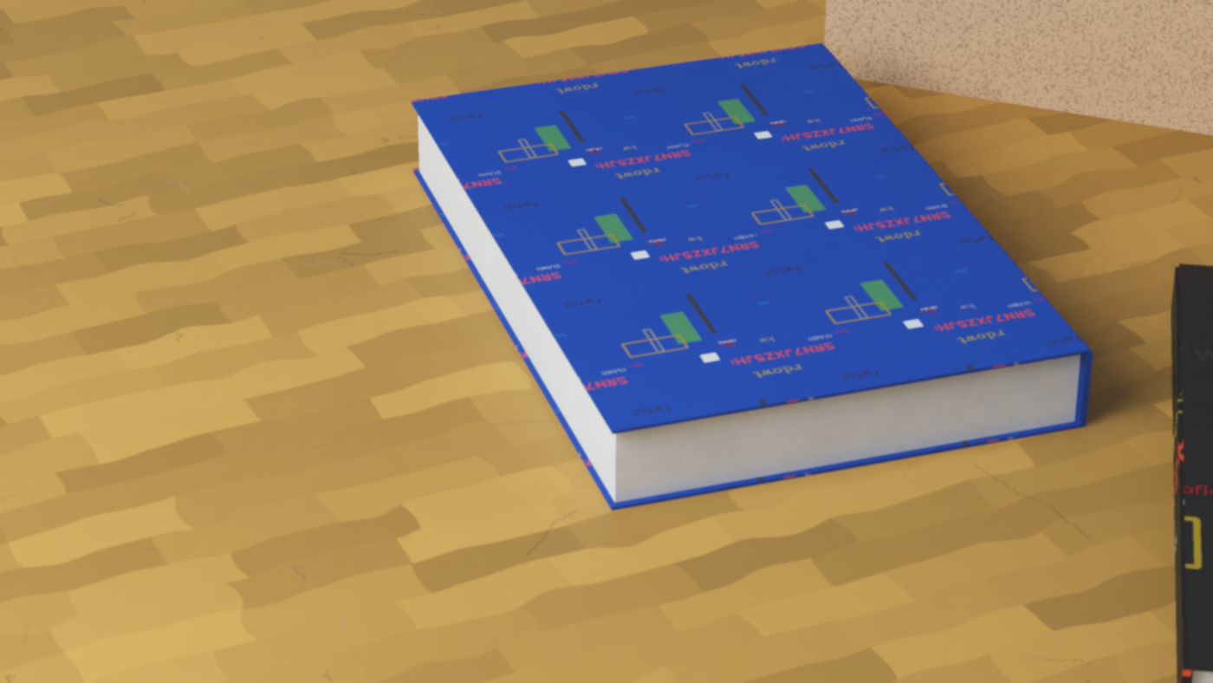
How far is the book at (741, 275) from where the picture was taken? Use a full sentence. Answer: The camera is separated from the book at (741, 275) by 895 mm.
Tell me how much more distant the spot at (1124, 193) is than the spot at (636, 452). Use a full sentence. Answer: Seen from the camera, the spot at (1124, 193) lies further off than the spot at (636, 452) by about 151 mm.
Which is nearer in depth, the spot at (1150, 60) or the spot at (854, 337)? Use a full sentence. Answer: Comparing how far the spot at (1150, 60) and the spot at (854, 337) are from the camera, the nearer is the spot at (854, 337).
is the camera less than 600 mm away from the spot at (844, 240)
Write 1 for yes and 0 for no. Answer: 0
Depth reading at the spot at (913, 213)? Use a full sentence. Answer: The distance from the camera to the spot at (913, 213) is 926 mm.
Camera distance of the spot at (809, 191)? Use a full sentence. Answer: The distance between the lens and the spot at (809, 191) is 937 mm.
Any idea how far the spot at (809, 191) is from the spot at (636, 452)? Use a full sentence. Answer: The spot at (809, 191) and the spot at (636, 452) are 133 mm apart.
